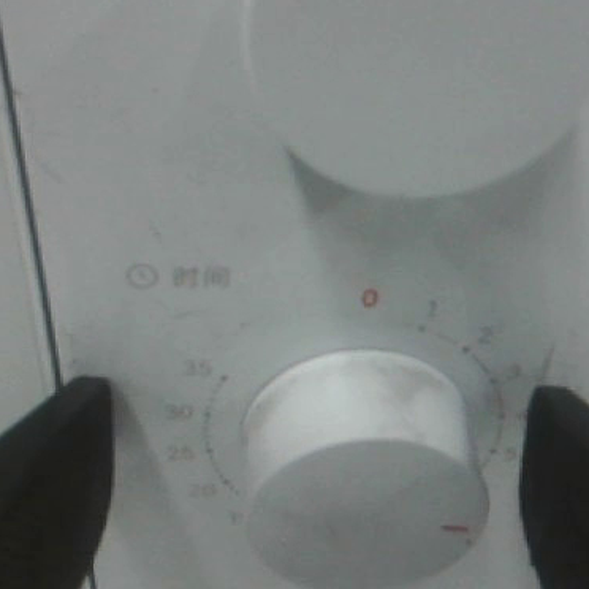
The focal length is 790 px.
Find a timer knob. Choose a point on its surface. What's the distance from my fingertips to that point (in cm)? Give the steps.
Where the fingertips would meet: at (327, 437), depth ≈ 12.0 cm
Timer knob: at (366, 485), depth ≈ 11.4 cm
Forward = object depth - fingertip depth = 11.4 - 12.0 = -0.6 cm
Right of the fingertips ≈ 0.6 cm
Down from the fingertips ≈ 0.5 cm
Straight-line distance = sqrt(forward^2 + right^2 + down^2) = sqrt((-0.6)^2 + 0.6^2 + 0.5^2) = 1.0 cm
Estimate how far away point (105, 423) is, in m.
0.11
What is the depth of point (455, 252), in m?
0.11
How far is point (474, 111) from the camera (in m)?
0.08
